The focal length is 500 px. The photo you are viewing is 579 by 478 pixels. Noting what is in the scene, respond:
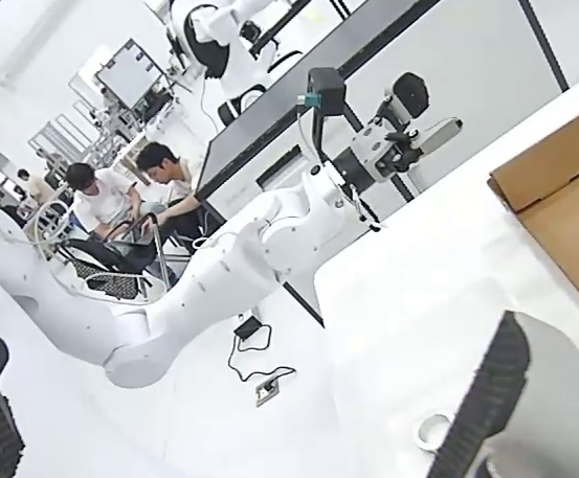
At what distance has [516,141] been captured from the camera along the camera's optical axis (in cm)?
83.4

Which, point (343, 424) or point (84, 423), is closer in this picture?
point (84, 423)

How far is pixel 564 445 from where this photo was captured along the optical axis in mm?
80

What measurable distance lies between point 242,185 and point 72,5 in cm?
535.2

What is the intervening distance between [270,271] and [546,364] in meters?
0.58

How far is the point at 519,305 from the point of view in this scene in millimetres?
577

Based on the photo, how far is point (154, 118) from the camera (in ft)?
13.05

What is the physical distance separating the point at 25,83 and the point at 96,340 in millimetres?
6024

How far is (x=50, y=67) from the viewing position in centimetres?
566.7

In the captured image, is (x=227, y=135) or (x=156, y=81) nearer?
(x=227, y=135)

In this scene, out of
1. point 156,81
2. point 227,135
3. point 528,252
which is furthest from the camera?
point 156,81

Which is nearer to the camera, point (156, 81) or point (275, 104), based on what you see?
point (275, 104)

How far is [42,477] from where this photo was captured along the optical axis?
0.34 m

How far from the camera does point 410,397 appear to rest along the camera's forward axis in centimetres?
57.5

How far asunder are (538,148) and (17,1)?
6141mm

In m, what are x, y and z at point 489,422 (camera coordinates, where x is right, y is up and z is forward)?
(0.035, -0.032, 0.085)

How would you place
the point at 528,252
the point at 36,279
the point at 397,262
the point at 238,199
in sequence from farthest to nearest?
1. the point at 238,199
2. the point at 397,262
3. the point at 528,252
4. the point at 36,279

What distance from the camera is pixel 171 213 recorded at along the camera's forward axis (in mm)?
2430

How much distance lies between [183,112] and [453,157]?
10.971 feet

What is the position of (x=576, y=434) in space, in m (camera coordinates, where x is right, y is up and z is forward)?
(0.047, -0.032, 0.080)

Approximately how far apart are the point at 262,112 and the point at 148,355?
0.66 meters

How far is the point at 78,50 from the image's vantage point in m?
5.57

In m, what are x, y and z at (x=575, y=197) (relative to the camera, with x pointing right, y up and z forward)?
(0.349, 0.051, 0.649)
